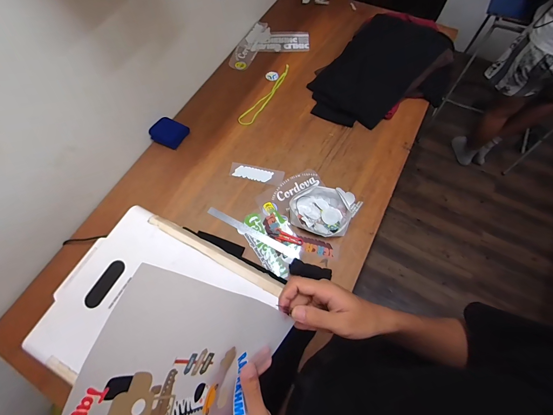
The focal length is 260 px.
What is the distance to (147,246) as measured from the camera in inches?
26.79

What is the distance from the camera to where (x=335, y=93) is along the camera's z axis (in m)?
1.10

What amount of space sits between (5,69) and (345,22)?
4.377ft

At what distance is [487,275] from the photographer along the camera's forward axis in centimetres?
158.0

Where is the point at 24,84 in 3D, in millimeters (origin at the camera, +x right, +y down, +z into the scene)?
(-621, -303, 648)

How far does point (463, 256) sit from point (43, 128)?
209.5cm

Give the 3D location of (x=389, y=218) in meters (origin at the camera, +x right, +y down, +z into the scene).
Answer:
(0.754, 0.076, 1.752)

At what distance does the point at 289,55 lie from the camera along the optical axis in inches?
48.99

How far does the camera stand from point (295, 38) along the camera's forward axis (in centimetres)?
128.6

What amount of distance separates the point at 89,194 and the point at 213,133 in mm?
495

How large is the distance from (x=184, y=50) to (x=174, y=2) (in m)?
0.15

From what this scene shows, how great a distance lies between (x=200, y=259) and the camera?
0.67 meters

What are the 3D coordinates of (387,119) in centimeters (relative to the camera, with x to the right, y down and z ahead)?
(44.6, -35.3, 105.7)

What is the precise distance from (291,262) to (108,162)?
28.79 inches

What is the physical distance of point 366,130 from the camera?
1.04 meters

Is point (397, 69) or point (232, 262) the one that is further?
point (397, 69)

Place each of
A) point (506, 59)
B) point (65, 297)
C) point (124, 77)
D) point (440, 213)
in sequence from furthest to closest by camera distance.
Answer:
point (440, 213)
point (506, 59)
point (124, 77)
point (65, 297)

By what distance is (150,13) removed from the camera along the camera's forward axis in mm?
824

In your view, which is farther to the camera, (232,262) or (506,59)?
(506,59)

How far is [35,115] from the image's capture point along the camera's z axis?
69.6 cm

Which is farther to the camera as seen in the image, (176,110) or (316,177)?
(176,110)

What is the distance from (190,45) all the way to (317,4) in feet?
2.66

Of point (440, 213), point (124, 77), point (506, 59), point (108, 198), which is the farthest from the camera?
point (440, 213)
